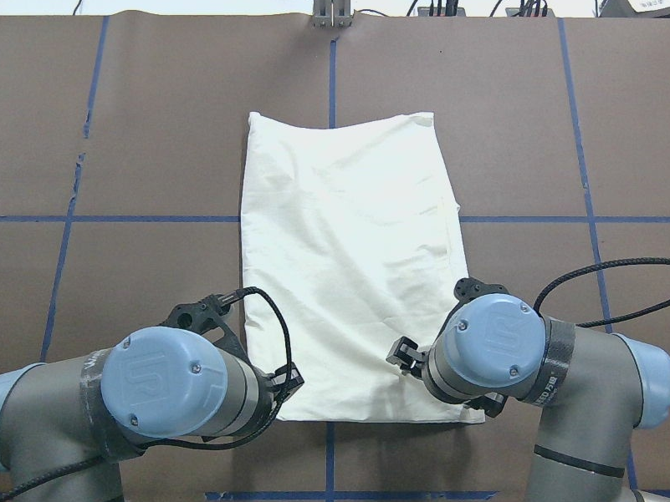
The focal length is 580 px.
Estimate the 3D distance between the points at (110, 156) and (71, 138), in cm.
7.4
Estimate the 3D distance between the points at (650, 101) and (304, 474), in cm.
82.2
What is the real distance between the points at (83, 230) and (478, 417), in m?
0.646
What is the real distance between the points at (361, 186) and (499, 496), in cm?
48.5
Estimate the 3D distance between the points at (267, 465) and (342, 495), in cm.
10.6
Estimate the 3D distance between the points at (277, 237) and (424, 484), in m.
0.408
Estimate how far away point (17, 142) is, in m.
0.938
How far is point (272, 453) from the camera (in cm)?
77.6
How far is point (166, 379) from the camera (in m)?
0.396
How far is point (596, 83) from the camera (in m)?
0.989
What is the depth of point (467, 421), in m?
0.791
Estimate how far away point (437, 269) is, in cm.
86.1
